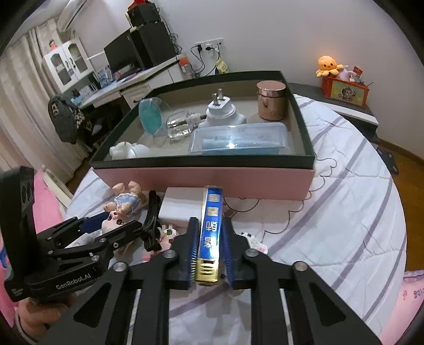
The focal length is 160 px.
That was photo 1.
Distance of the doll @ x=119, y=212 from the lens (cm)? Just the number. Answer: 14.9
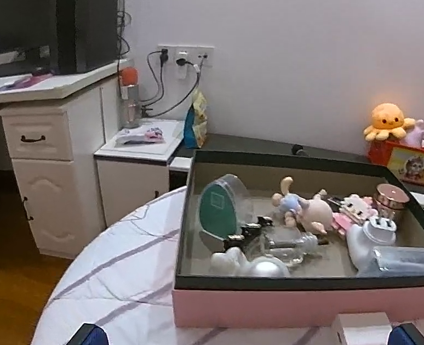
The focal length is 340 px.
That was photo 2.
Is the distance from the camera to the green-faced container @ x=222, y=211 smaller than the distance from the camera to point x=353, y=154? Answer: yes
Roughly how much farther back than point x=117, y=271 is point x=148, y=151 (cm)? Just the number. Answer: 93.3
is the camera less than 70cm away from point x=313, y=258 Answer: yes
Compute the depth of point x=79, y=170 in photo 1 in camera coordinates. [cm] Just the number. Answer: 184.4
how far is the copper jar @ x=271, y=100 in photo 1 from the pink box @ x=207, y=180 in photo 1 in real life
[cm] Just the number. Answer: 15.3
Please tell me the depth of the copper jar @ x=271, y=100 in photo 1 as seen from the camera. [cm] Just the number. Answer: 19.9
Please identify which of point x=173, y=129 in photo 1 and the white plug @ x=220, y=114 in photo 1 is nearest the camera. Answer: white plug @ x=220, y=114 in photo 1
